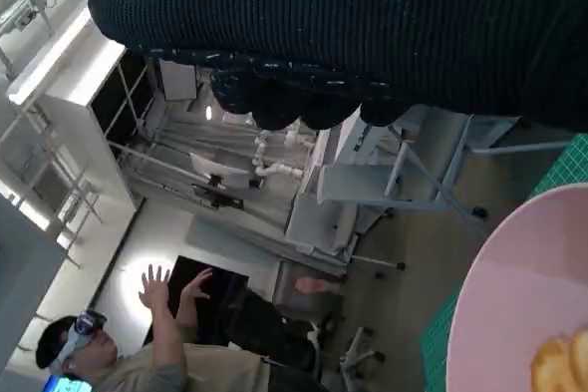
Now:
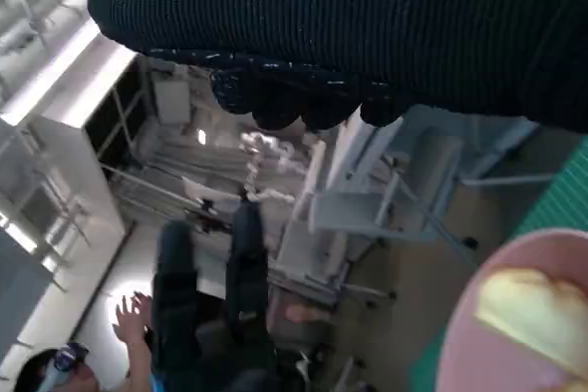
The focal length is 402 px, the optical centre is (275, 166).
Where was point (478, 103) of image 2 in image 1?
on the gripper
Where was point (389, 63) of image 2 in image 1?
on the gripper
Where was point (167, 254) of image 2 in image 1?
moved
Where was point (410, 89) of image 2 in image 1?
on the gripper
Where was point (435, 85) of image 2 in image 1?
on the gripper
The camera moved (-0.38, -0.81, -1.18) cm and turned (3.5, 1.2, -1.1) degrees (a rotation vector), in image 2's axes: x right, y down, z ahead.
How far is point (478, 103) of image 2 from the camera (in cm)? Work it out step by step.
Match in image 1: it moves with the camera, so can't triangulate
Depth ≈ 7.5 cm
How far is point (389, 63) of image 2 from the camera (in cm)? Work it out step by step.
Match in image 1: it moves with the camera, so can't triangulate
Depth ≈ 7.7 cm
